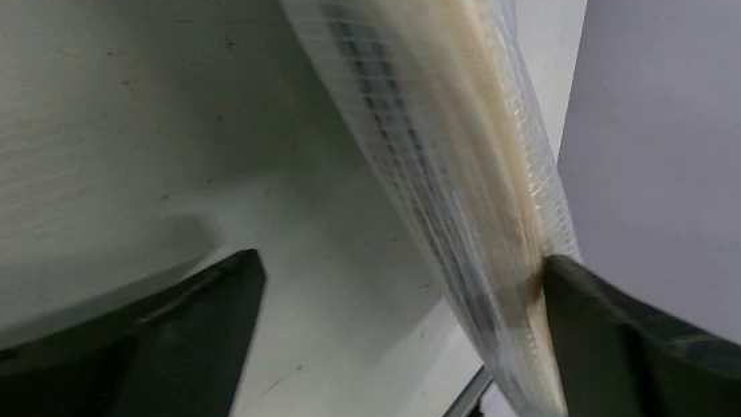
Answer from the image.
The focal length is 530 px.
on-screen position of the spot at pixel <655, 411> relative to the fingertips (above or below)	Below.
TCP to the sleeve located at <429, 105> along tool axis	1.3cm.
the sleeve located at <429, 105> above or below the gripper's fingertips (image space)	Above.
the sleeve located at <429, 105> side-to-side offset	Right: 0.8cm.
